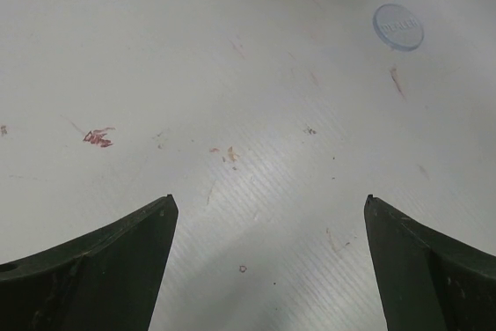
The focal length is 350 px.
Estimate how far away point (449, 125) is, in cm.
28.9
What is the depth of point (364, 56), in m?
0.291
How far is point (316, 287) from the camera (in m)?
0.210
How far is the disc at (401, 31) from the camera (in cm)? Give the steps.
Real size ~ 5.2 cm
Edges: (378, 8), (417, 47)
Size in pixels = sqrt((417 - 378)**2 + (47 - 8)**2) = 55 px
Distance = focal length * real size / size in pixels = 350 * 5.2 / 55 = 33.1 cm
